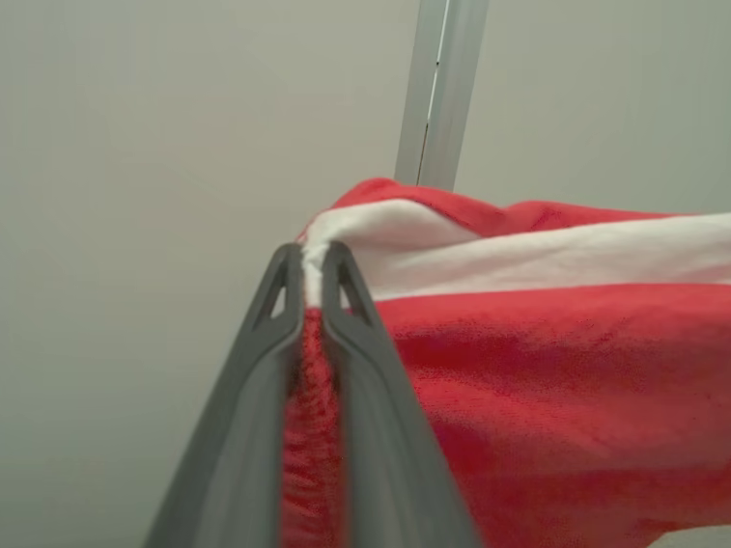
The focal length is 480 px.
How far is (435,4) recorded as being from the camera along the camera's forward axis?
1.473 ft

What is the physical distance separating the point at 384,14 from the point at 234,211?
237 mm

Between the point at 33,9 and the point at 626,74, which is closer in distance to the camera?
the point at 33,9

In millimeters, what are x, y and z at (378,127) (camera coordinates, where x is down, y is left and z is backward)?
(-150, -14, -478)

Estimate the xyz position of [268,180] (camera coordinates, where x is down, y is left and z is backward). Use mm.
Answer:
(-93, 95, -456)

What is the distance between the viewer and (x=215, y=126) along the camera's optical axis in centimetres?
41.3

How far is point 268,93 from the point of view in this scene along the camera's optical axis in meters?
0.419

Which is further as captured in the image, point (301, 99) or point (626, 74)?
point (626, 74)

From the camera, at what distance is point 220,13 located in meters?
0.372

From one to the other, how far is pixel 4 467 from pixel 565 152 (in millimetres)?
734

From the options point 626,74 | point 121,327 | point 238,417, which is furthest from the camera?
point 626,74

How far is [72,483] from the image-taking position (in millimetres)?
520

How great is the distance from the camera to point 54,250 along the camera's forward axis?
401mm

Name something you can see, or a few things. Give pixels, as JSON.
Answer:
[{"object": "garment", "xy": [590, 382]}]

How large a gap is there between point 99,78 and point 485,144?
40.1cm

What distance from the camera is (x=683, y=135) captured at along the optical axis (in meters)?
0.632

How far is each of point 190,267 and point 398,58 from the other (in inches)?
11.61

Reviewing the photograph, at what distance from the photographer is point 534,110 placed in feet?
1.785
